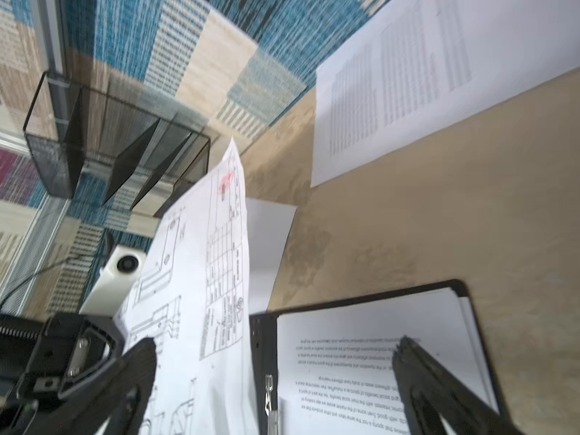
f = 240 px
<question>From where this photo was taken, how far away is the spot at [385, 116] in m? A rough figure will do.</question>
<answer>0.29 meters</answer>
<question>Between the spot at [465, 34] and the spot at [189, 280], which is further from where the shot was taken?</question>
<answer>the spot at [465, 34]</answer>
<question>how much farther is the spot at [408, 143] compared to the spot at [226, 175]
[m] A rough figure will do.</question>
<answer>0.04 meters</answer>
<question>Check whether the spot at [362, 189] lies at a greater depth than the spot at [310, 233]. (yes/no)</question>
<answer>no</answer>
<question>Using depth, how far is the spot at [226, 175] from the spot at [189, 280] in m? A rough figure will do.</question>
<answer>0.09 meters</answer>
